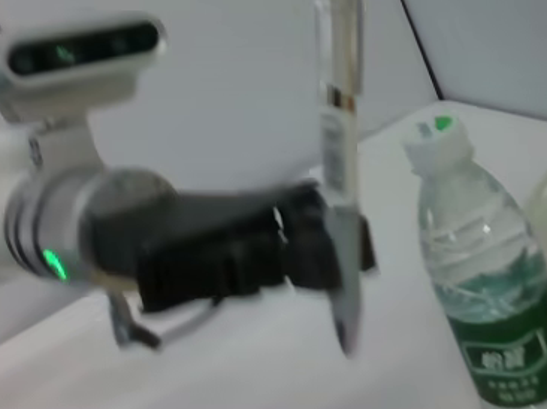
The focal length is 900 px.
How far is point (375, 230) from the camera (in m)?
0.795
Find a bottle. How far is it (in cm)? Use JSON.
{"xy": [483, 257], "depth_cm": 45.3}
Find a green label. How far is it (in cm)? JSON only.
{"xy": [522, 358], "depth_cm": 46.1}
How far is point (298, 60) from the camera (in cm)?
99.3
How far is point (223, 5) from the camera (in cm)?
95.5
